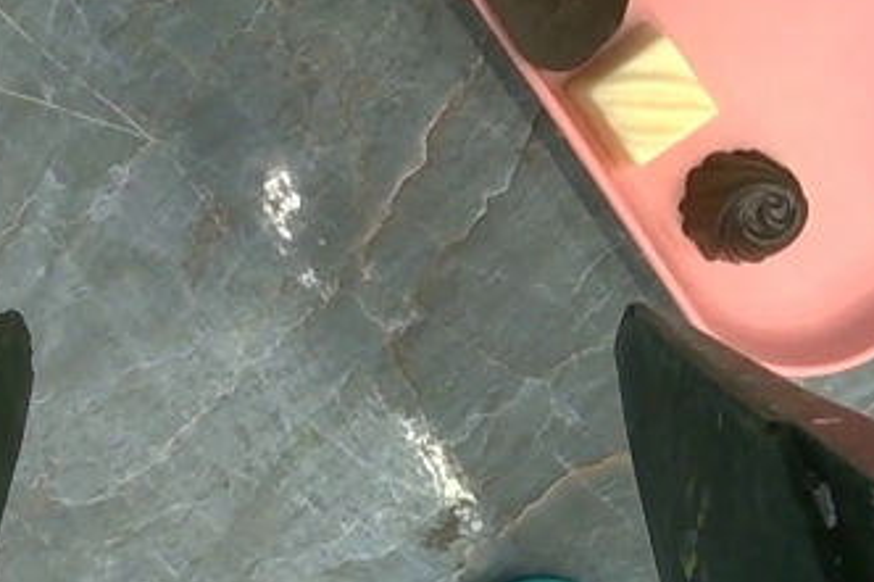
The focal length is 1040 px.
Which vertical line of a 3x3 composition grid lies farther from the dark swirl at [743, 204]: left or right?
left
For the dark swirl to come late in a sideways sweep across the picture, which side should the sweep start on, left or right?
left
